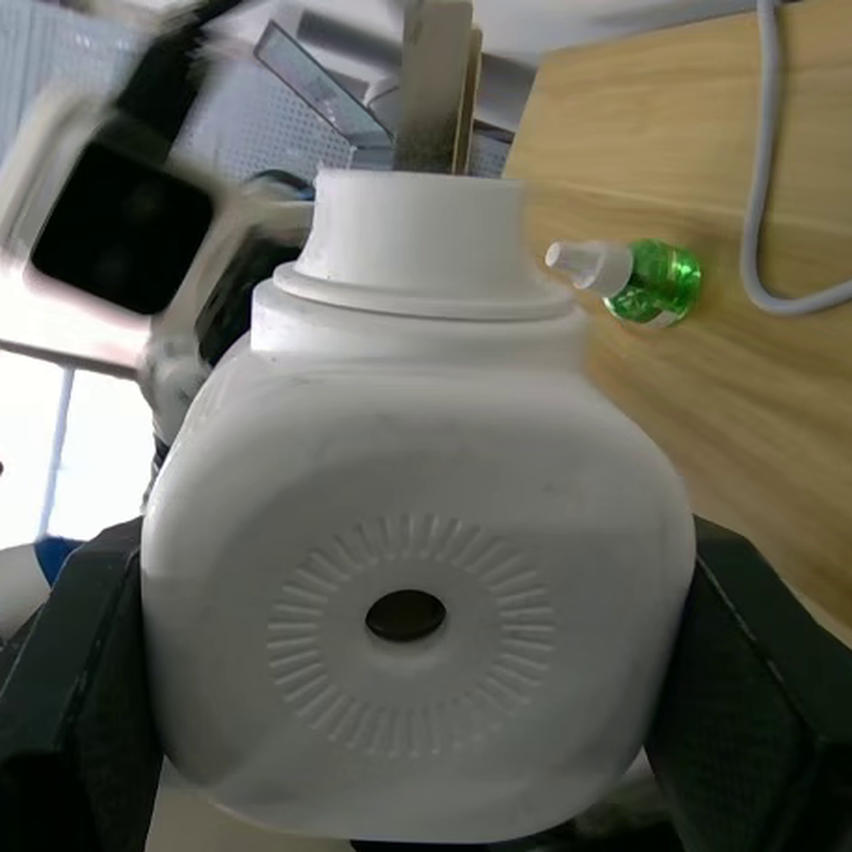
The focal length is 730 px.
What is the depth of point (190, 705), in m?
0.08
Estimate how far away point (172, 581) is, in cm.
7.2
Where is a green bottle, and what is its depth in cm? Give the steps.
Position in the image: (648, 279)
Endpoints: (573, 283), (700, 283)
Apparent size = 700 - 573 = 127 px
Physical size ≈ 6.3 cm
Depth = focal length × physical size / apparent size = 730 × 6.3 / 127 = 36.2 cm
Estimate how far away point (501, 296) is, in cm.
7.2
